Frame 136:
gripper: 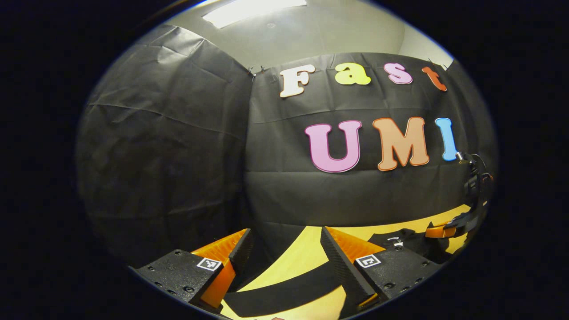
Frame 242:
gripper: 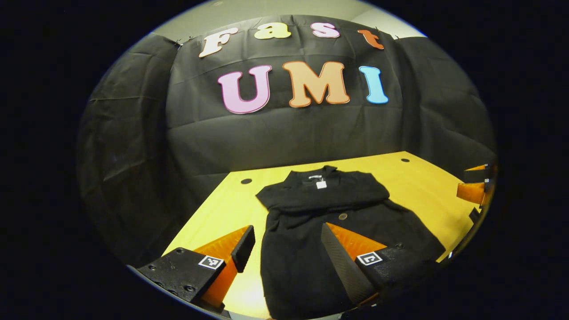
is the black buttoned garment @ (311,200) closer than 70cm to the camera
yes
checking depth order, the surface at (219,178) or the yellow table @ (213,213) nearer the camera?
the yellow table @ (213,213)
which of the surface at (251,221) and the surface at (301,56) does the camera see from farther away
the surface at (301,56)
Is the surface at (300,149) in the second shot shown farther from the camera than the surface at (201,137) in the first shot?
yes
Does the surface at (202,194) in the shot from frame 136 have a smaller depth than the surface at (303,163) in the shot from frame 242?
yes
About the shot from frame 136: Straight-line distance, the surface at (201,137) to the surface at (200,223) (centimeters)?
approximately 42.8cm
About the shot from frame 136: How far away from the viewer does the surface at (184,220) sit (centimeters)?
approximately 39.2cm
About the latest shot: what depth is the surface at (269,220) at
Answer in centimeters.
approximately 32.0cm
